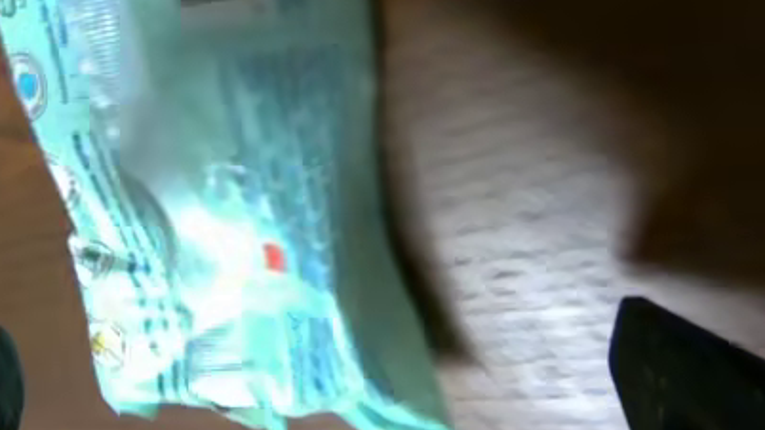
Q1. Relative to my fingertips, how far to the side is the green packet at x=181, y=6?
A1. 1.9 centimeters to the left

Q2. Gripper vs the green packet at x=181, y=6 in the camera picture: move up or move down to point straight at it?
A: down B: up
A2. B

Q3. How far ahead of the fingertips, along the approach axis, is the green packet at x=181, y=6?
A: 2.7 centimeters B: 5.5 centimeters
A3. A

